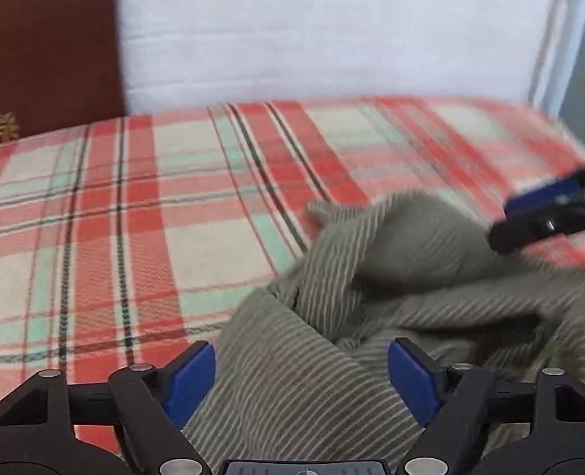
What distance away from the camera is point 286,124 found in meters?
0.524

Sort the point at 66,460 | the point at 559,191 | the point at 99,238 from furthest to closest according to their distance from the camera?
the point at 99,238
the point at 559,191
the point at 66,460

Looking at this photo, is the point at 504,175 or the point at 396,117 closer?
the point at 504,175

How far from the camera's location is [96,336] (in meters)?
0.271

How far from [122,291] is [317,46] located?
472 millimetres

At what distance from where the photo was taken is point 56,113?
0.511m

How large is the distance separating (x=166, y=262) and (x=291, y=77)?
40.1 centimetres

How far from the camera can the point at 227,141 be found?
1.608ft

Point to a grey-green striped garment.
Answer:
(399, 316)

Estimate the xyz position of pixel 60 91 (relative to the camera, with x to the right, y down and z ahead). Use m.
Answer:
(-0.325, -0.206, 0.495)

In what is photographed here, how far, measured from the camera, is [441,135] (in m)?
0.535

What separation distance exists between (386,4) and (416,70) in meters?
0.136

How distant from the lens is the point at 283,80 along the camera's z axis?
2.010 ft

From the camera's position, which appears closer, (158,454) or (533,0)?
(158,454)

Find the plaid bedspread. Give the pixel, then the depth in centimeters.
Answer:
(36, 233), 34.9 centimeters

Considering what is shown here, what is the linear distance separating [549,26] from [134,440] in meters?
0.939

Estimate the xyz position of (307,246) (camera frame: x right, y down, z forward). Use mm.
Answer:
(13, 8, 362)

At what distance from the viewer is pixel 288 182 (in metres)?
0.434

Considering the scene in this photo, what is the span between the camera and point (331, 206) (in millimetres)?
390
